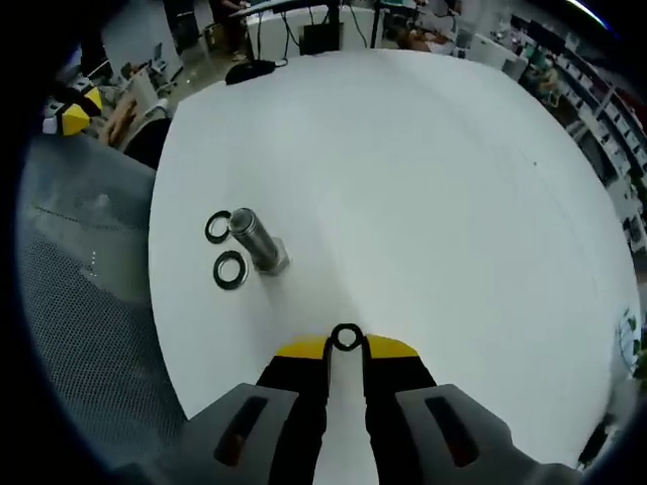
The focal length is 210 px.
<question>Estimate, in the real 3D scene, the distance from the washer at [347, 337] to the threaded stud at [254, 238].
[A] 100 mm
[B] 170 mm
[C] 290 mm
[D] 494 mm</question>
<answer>A</answer>
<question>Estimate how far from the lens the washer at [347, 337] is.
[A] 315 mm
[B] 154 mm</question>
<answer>B</answer>
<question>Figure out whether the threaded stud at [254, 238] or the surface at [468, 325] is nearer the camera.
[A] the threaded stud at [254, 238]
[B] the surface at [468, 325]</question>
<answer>A</answer>
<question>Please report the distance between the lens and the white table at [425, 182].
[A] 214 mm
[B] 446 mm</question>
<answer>A</answer>
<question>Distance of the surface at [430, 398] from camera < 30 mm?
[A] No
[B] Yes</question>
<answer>A</answer>
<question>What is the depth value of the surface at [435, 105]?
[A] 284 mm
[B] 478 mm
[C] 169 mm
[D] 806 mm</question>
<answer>A</answer>
